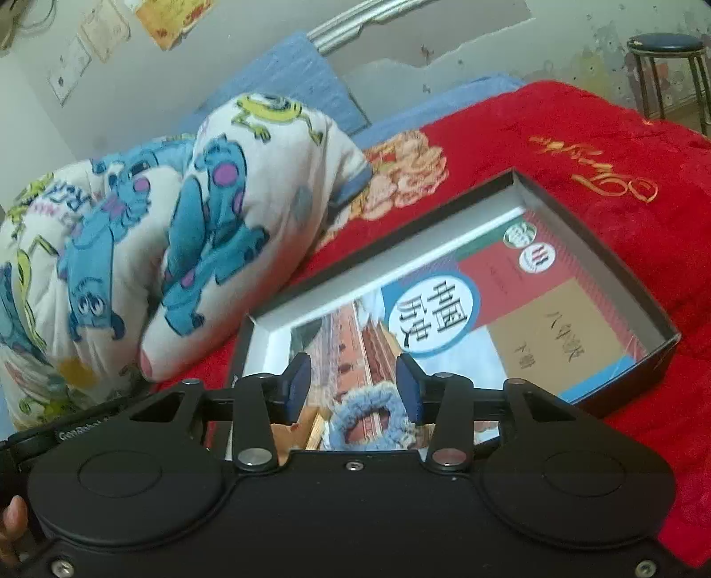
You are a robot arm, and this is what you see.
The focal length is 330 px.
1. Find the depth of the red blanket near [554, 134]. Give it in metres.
About 0.324 metres
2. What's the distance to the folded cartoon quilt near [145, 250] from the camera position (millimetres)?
About 392 millimetres
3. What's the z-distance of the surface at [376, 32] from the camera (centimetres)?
About 80.2 centimetres
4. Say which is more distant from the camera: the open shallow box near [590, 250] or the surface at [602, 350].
The open shallow box near [590, 250]
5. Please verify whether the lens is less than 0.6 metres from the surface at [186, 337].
Yes
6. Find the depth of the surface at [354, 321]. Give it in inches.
About 11.4 inches
